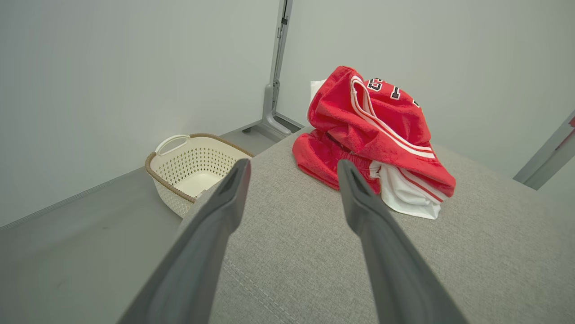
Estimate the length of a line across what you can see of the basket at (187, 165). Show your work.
True size ≈ 24.4 cm
Endpoints: (158, 192), (220, 137)
Size in pixels = √((220 - 158)² + (192 - 137)²) = 83 px
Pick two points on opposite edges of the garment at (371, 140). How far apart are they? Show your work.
True size ≈ 19.8 cm
Endpoints: (307, 115), (444, 168)
Size in pixels = √((444 - 307)² + (168 - 115)²) = 147 px
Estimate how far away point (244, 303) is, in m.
0.205
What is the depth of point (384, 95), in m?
0.328
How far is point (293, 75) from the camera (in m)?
0.980
